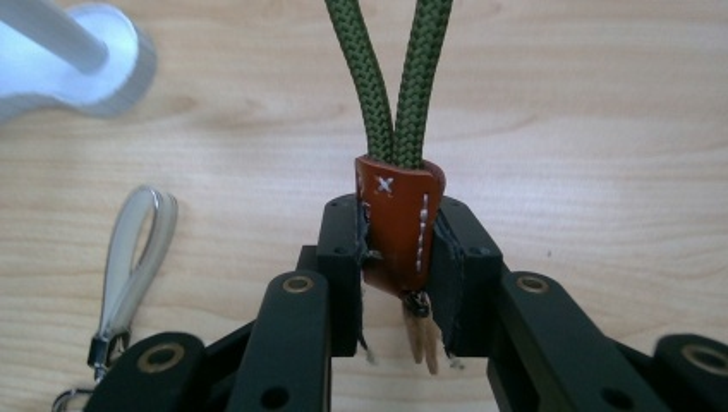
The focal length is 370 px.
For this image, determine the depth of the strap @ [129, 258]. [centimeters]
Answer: Maybe 19.6 cm.
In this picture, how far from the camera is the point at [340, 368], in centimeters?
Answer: It's 17.8 cm away.
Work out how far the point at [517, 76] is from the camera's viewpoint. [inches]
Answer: It's 7.6 in away.
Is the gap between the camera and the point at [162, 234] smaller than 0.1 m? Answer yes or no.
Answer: No.
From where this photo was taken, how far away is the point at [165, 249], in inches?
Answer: The point at [165, 249] sits about 7.7 in away.
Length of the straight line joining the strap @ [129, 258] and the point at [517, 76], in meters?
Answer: I get 0.225 m.
